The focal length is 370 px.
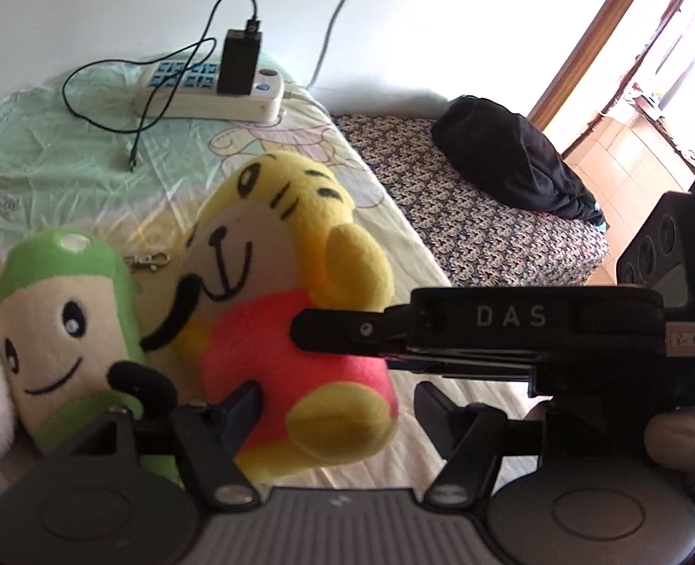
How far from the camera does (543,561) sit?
37mm

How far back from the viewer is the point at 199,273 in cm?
17.2

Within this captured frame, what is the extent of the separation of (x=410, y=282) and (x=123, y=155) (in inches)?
11.45

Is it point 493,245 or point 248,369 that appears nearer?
point 248,369

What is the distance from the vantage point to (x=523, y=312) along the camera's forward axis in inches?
3.49

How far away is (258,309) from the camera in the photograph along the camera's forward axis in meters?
0.152

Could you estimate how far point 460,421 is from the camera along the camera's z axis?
105 millimetres

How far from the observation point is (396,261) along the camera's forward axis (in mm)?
312

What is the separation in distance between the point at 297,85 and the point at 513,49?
652mm

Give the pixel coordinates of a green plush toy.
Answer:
(61, 316)

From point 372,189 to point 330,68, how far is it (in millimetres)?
380

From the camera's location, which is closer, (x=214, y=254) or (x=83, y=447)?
(x=83, y=447)

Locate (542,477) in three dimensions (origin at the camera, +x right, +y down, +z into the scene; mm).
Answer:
(40, 39, 58)

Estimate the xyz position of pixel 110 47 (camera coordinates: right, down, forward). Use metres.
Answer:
(-0.323, -0.330, 0.346)

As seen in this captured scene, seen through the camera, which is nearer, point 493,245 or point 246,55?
point 246,55

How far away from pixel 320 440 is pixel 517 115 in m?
0.707

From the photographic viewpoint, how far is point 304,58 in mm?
546

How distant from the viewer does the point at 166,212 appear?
266mm

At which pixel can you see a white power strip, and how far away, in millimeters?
(209,89), 328 millimeters
